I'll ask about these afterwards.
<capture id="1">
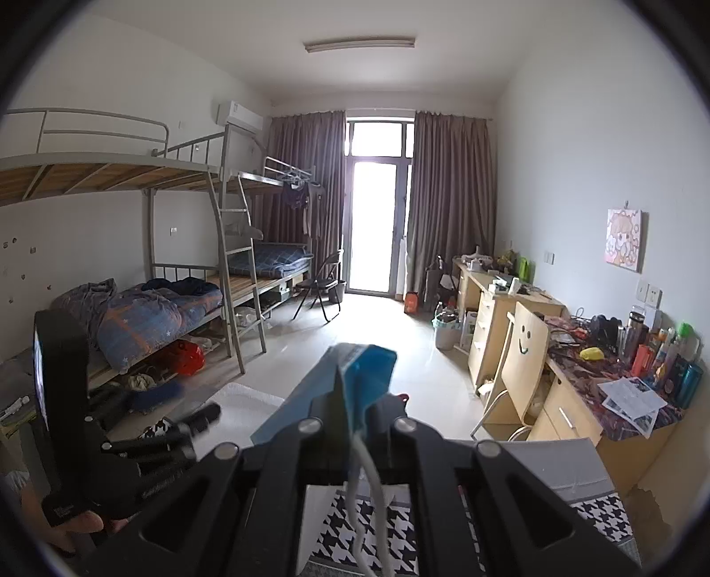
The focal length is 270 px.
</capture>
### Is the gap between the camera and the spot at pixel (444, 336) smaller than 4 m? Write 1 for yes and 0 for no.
1

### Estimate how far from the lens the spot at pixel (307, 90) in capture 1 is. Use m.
2.97 m, roughly.

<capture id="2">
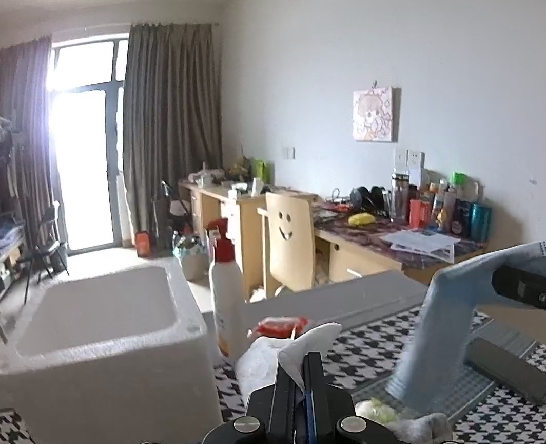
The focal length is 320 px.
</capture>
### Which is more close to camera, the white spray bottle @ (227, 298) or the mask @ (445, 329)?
The closer one is the mask.

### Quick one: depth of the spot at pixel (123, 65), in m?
Approximately 3.18 m.

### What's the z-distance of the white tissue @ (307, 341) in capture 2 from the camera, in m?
About 0.12 m.

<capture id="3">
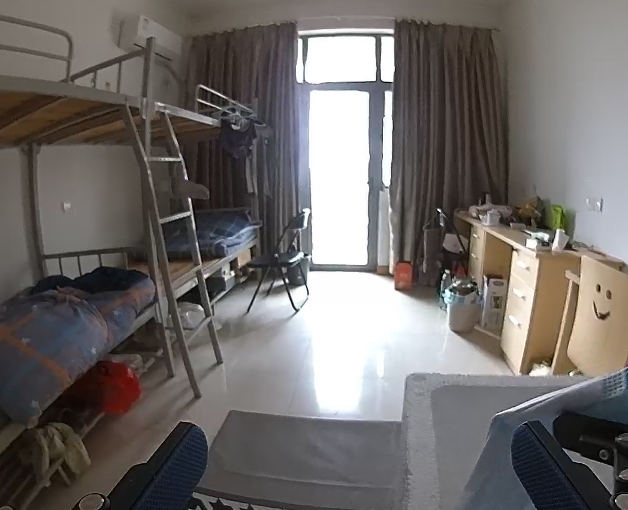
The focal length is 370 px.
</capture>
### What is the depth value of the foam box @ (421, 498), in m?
Roughly 0.14 m.

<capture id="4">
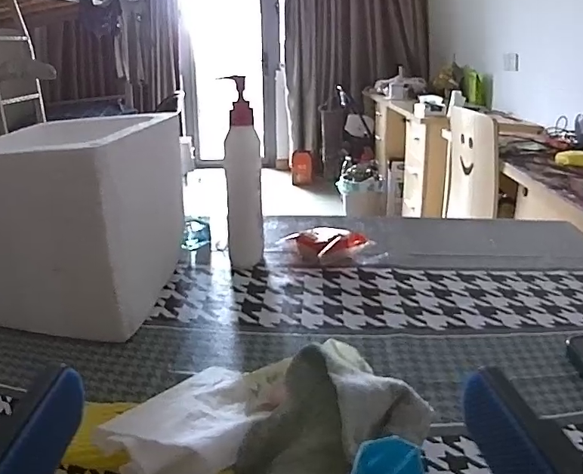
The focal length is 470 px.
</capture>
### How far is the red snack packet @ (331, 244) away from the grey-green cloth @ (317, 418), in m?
Looks like 0.26 m.

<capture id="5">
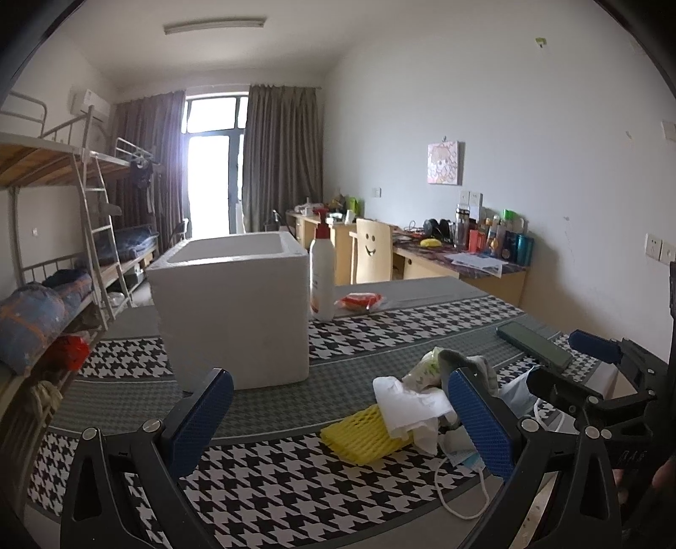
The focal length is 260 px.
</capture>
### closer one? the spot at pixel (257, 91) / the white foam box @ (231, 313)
The white foam box @ (231, 313) is closer to the camera.

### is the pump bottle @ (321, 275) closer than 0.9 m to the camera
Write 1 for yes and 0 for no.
1

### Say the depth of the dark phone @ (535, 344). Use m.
Somewhere near 0.36 m.

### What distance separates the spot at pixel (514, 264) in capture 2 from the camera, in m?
It's 0.15 m away.

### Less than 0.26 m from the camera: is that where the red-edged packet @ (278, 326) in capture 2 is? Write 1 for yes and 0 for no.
0

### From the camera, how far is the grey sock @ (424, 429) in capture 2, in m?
Approximately 0.22 m.

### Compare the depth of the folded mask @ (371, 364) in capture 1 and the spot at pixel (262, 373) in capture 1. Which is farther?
The more distant is the spot at pixel (262, 373) in capture 1.

